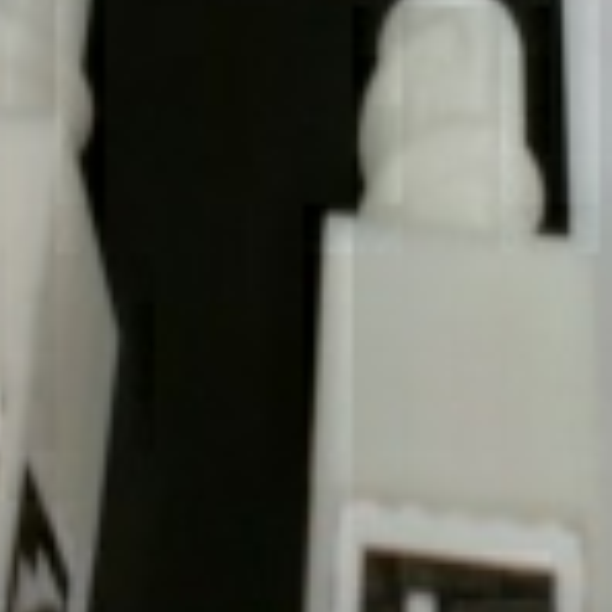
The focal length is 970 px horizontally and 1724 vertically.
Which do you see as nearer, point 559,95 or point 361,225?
point 361,225

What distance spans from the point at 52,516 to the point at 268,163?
4.7cm

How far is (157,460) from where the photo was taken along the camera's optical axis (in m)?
0.135

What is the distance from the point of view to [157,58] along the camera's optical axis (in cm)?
15.5

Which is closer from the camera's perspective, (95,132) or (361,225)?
(361,225)

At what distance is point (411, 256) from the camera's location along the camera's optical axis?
10.7 centimetres

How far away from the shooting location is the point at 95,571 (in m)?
0.131

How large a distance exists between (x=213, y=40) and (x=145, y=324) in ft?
0.098

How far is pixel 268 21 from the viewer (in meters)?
0.156

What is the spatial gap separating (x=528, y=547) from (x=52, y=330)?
55 mm

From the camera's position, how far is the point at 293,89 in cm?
15.2

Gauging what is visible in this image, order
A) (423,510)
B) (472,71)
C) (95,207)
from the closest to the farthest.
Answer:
(423,510) → (472,71) → (95,207)

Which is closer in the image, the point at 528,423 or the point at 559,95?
the point at 528,423

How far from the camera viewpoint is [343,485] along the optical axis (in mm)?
100

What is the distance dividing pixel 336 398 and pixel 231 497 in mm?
33

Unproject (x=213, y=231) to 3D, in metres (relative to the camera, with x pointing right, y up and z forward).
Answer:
(-0.013, 0.006, 0.145)

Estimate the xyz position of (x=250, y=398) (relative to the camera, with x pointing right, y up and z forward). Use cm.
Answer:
(-0.8, -0.7, 13.7)

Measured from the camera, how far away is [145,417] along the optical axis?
13.7cm

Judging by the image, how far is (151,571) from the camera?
13.0 centimetres

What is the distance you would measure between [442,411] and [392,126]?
27mm

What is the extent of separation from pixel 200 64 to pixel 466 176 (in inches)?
2.11

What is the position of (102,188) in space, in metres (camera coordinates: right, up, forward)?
(-0.030, 0.010, 0.148)

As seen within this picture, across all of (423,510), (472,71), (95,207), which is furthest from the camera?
(95,207)
